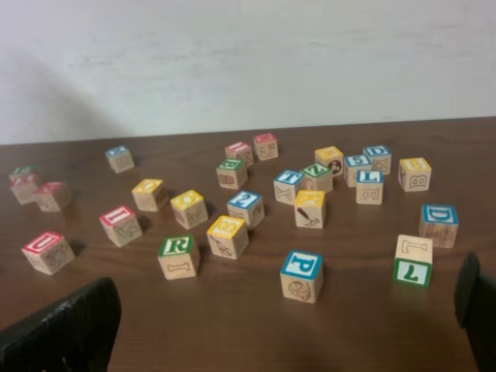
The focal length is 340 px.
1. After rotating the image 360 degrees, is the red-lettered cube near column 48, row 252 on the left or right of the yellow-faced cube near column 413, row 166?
left
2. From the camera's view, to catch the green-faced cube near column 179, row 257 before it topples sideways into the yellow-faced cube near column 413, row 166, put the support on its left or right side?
right
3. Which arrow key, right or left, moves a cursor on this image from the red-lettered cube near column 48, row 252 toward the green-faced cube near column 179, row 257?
right
